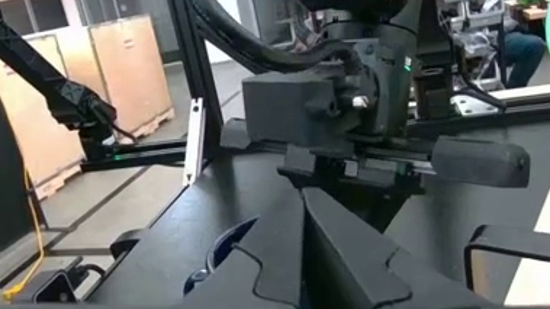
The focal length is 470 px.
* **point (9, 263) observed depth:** 2.496 meters.
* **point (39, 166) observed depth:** 2.998 meters.
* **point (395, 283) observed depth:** 0.064 meters.
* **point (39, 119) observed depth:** 3.025 meters.
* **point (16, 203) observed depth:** 2.716 meters.
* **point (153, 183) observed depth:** 3.229 meters.
